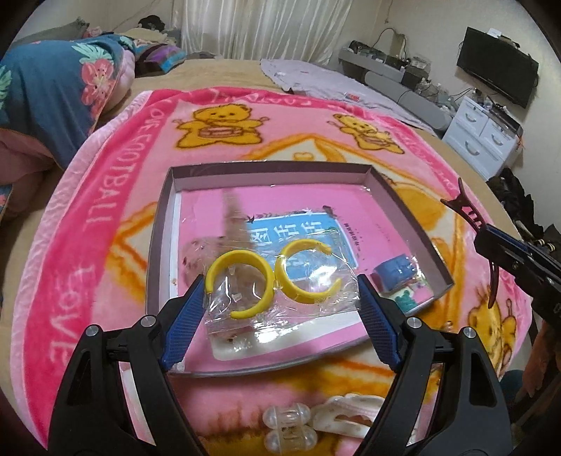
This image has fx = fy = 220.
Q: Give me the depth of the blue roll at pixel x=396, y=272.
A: About 201 millimeters.
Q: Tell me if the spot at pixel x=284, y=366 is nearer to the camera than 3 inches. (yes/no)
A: No.
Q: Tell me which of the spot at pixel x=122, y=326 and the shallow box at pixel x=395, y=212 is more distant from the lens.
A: The shallow box at pixel x=395, y=212.
